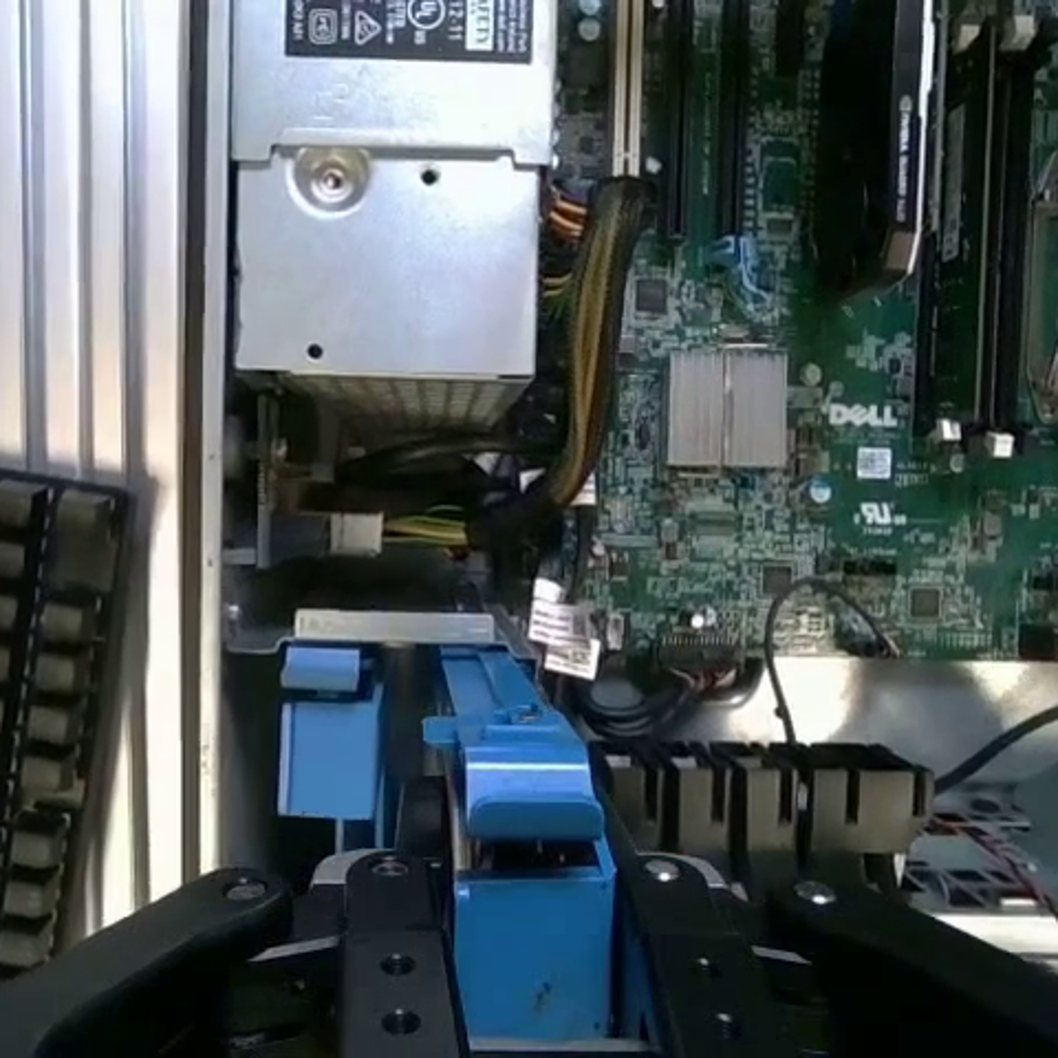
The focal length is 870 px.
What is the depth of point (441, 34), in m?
0.177
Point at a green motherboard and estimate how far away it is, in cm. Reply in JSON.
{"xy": [953, 538], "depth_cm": 33.3}
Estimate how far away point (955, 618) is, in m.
0.335
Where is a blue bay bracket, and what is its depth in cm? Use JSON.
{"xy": [521, 759], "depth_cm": 13.0}
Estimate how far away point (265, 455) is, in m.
0.205
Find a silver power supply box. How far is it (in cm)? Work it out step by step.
Position in the image: (393, 120)
Edges: (236, 214), (538, 214)
Size in the image = 538 - 236 = 302 px
True size ≈ 6.3 cm
Distance = focal length · true size / size in the image = 870 · 6.3 / 302 = 18.1 cm
